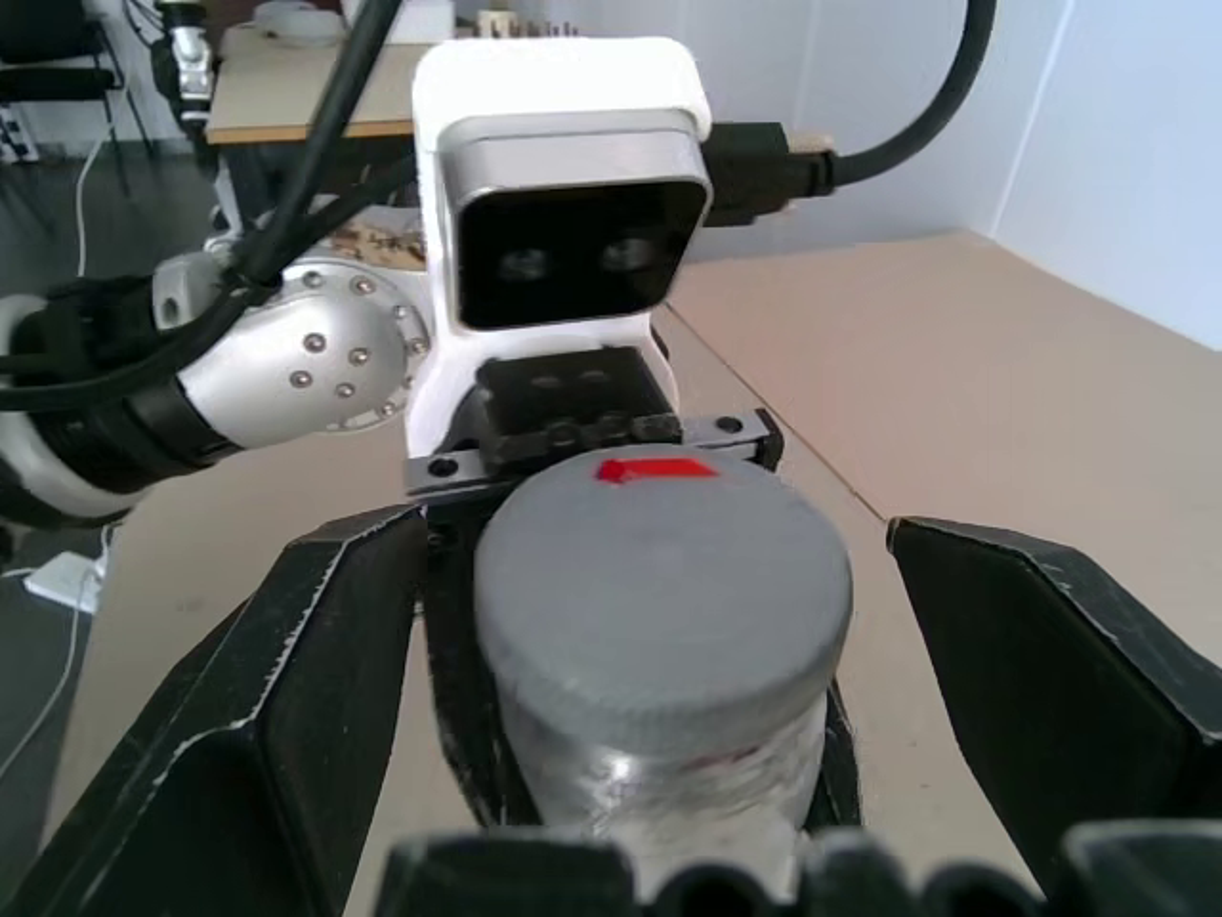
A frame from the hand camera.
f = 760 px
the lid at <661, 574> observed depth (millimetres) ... 87
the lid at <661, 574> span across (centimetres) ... 4
